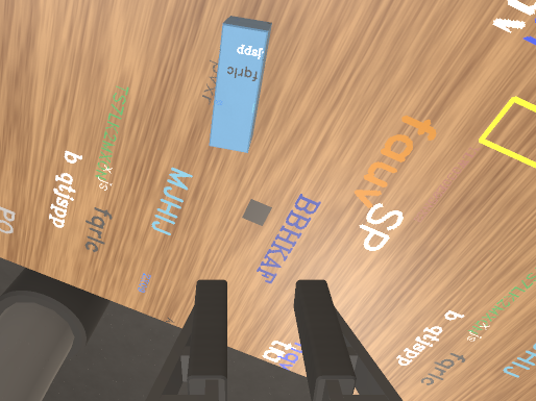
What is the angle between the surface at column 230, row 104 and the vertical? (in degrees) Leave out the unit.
90
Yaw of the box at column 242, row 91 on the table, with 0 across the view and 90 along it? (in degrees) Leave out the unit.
80
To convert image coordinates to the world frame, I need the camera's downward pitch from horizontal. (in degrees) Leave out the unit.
60
